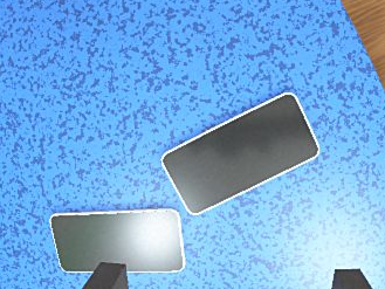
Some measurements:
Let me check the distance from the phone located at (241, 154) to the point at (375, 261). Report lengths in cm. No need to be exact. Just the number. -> 21
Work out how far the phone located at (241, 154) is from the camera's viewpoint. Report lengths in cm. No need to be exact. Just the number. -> 37
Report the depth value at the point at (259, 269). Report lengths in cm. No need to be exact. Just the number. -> 39
